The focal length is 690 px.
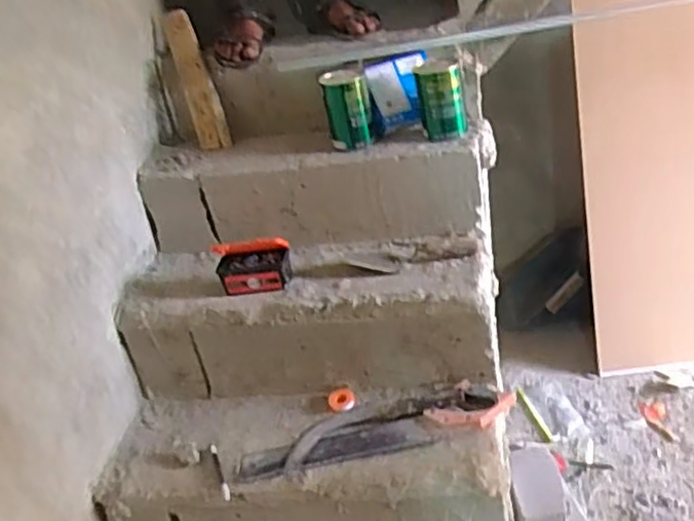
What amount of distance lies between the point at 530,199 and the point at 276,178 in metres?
1.367

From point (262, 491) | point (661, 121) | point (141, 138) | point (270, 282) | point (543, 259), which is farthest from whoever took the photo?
point (543, 259)

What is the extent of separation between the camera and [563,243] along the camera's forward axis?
7.737 ft

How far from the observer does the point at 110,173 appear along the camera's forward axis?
146.1 centimetres

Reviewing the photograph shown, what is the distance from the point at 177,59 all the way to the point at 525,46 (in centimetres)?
124.4

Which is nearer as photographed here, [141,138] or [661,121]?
[141,138]

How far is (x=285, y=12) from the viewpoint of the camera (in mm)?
2152

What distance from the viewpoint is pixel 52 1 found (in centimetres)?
130.6

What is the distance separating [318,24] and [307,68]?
0.143 meters

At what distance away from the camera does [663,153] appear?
1.977 meters

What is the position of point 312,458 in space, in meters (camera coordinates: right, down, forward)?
(-0.062, 0.368, 1.294)

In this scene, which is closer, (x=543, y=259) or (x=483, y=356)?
(x=483, y=356)

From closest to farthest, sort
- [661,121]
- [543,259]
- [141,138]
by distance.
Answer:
1. [141,138]
2. [661,121]
3. [543,259]

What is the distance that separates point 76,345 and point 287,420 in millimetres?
420

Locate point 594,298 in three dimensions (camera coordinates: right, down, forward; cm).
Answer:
(76.5, 11.8, 206.1)

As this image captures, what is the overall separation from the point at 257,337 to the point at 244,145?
0.532 metres

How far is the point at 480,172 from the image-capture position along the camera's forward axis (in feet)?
4.749

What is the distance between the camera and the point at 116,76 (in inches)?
59.66

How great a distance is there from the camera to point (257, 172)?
150.4cm

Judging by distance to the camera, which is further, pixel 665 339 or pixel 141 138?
pixel 665 339

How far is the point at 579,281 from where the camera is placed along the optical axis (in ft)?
7.345

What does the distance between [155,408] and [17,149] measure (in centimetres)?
60.5

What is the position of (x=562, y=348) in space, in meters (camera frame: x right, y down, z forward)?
(0.735, 0.302, 2.294)
